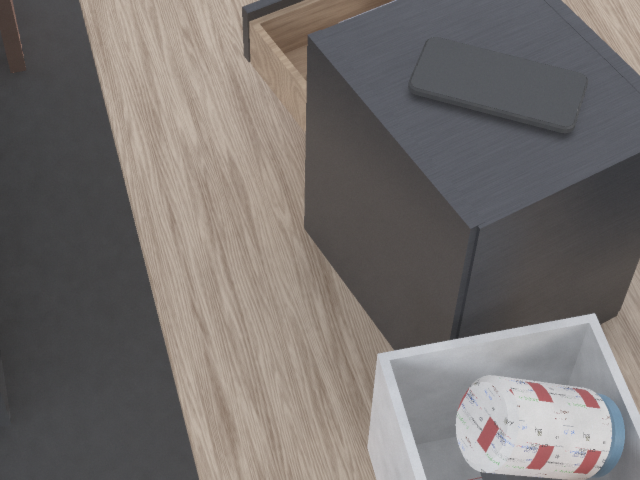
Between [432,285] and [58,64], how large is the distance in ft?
4.883

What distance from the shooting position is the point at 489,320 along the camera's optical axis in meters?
1.146

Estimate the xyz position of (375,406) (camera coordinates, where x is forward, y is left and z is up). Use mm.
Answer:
(1126, -50, -151)

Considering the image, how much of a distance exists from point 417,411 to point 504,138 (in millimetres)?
270

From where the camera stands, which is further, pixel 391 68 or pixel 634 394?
pixel 634 394

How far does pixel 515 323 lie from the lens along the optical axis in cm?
118.3

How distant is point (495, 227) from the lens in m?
1.022

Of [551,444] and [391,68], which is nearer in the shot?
[551,444]

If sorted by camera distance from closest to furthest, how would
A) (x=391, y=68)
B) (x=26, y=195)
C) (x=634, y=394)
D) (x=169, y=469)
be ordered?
1. (x=391, y=68)
2. (x=634, y=394)
3. (x=169, y=469)
4. (x=26, y=195)

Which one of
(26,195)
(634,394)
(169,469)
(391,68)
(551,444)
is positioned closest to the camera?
(551,444)

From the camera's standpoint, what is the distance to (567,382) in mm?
1178

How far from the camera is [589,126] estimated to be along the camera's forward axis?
1081 mm

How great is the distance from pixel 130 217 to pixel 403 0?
3.663ft

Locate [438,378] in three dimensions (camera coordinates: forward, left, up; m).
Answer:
(1.115, -0.106, -0.124)

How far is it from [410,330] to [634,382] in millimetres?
241

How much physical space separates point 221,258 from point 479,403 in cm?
42.8

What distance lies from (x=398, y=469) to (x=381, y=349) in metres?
0.226

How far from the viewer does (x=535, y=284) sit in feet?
3.752

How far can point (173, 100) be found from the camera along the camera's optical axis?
4.877 feet

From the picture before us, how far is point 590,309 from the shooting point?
1.257 metres

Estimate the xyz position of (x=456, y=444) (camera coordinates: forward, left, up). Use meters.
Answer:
(1.209, -0.133, -0.199)

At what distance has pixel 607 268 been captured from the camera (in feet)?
3.956

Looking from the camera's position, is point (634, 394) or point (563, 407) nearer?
point (563, 407)
